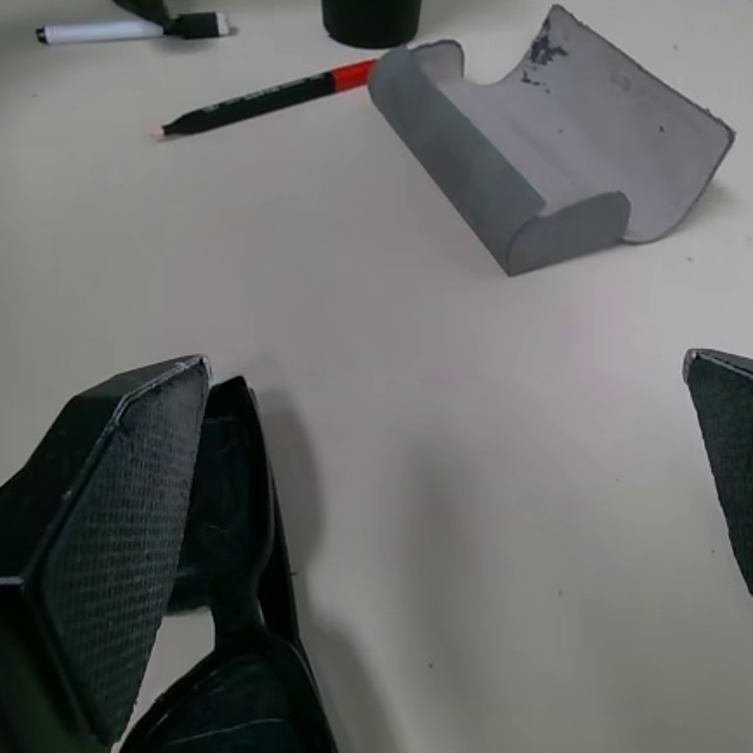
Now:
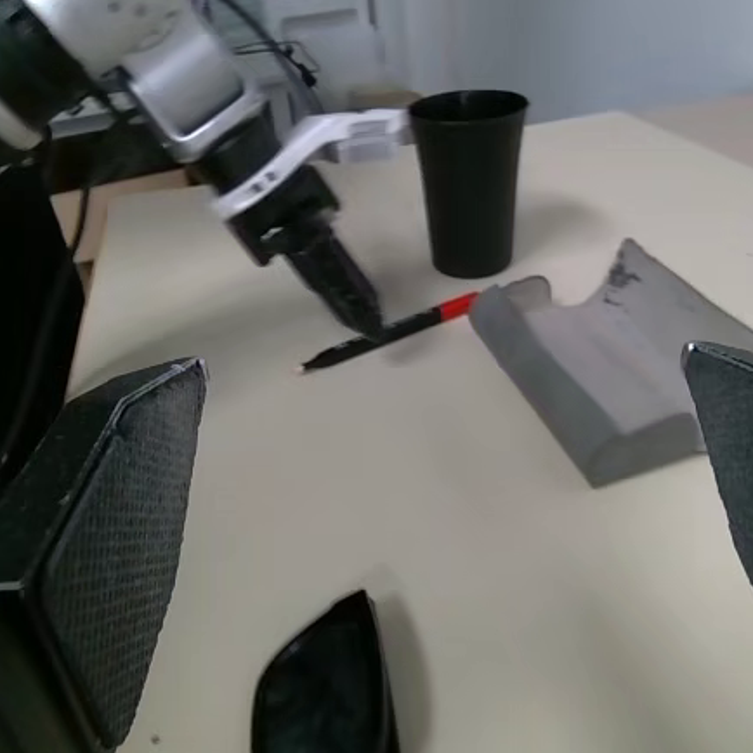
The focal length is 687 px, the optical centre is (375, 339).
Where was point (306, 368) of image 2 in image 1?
[167, 133]
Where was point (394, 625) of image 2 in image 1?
[277, 419]
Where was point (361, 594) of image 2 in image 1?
[239, 381]
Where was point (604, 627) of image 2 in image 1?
[521, 420]
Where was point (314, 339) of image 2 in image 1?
[179, 101]
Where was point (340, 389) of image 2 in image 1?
[211, 158]
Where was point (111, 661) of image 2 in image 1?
on the gripper
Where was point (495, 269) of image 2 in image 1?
[397, 41]
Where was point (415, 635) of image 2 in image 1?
[304, 431]
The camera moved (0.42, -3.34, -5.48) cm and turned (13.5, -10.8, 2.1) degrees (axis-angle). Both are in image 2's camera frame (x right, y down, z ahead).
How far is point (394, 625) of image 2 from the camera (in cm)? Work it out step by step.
Same point in image 1: (277, 419)
Lens distortion: small
With the camera's turn undone = (277, 419) rotated by (-13.5, 10.8, -2.1) degrees = (412, 591)
Shift in y = 591 - 625 = -34 px
Pixels from centre = 591 - 339 = 252 px
Depth = (focal length * move down - pixels from centre * move ahead) / shift = (687 * (-3.34) - 252 * (-5.48)) / (-34) = (-2294.58 - (-1380.96)) / (-34) = -913.62 / (-34) = 26.9 cm
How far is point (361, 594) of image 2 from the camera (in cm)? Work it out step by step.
Same point in image 1: (239, 381)
Lens distortion: small
With the camera's turn undone = (239, 381) rotated by (-13.5, 10.8, -2.1) degrees = (372, 550)
Shift in y = 550 - 594 = -44 px
Pixels from centre = 550 - 339 = 211 px
Depth = (focal length * move down - pixels from centre * move ahead) / shift = (687 * (-3.34) - 211 * (-5.48)) / (-44) = (-2294.58 - (-1156.28)) / (-44) = -1138.3 / (-44) = 25.9 cm
